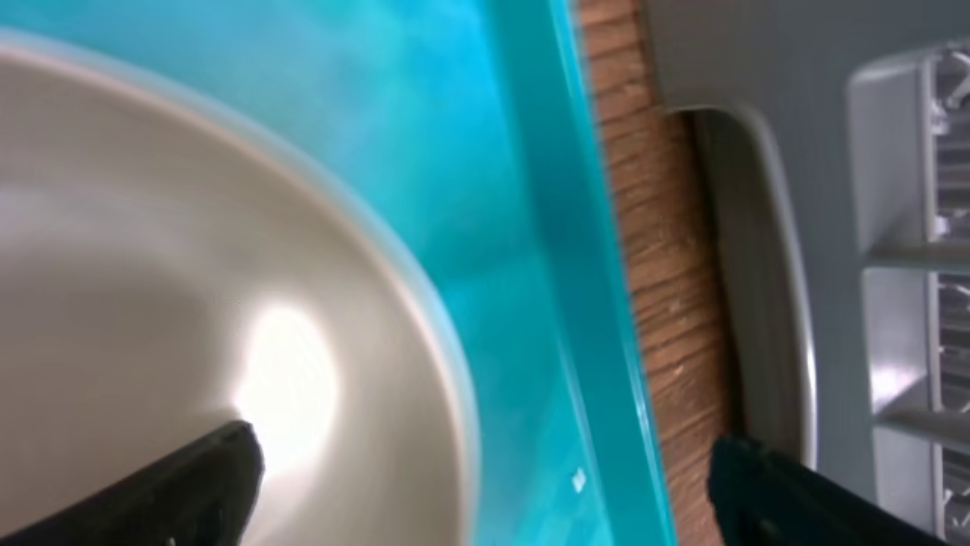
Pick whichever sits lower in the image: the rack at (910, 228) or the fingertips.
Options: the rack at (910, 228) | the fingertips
the fingertips
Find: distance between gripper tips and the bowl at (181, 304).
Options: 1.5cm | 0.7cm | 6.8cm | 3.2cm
6.8cm
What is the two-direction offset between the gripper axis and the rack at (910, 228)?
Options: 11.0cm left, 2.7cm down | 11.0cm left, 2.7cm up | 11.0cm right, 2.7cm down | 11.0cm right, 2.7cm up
11.0cm right, 2.7cm up
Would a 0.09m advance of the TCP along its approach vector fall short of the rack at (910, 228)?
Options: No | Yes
No
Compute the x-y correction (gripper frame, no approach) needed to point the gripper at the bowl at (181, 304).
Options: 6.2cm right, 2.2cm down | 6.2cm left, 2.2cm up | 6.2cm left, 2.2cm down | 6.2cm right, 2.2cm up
6.2cm left, 2.2cm up
